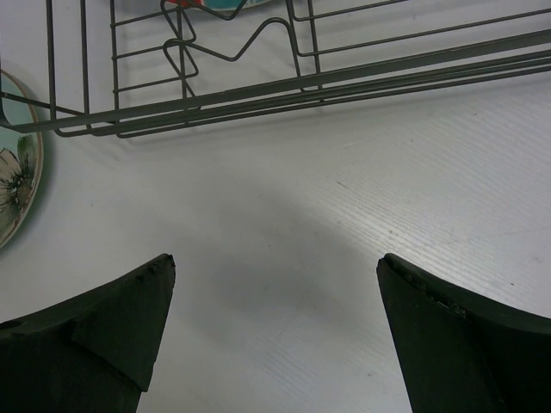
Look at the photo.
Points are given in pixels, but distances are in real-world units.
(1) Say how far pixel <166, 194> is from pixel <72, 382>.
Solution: 22.5 cm
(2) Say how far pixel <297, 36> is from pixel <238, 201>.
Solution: 14.6 cm
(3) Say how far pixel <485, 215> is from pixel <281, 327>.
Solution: 17.3 cm
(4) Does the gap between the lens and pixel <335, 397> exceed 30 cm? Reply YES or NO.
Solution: NO
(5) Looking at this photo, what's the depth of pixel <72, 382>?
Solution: 7.5 cm
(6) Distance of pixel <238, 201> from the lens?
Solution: 27.7 cm
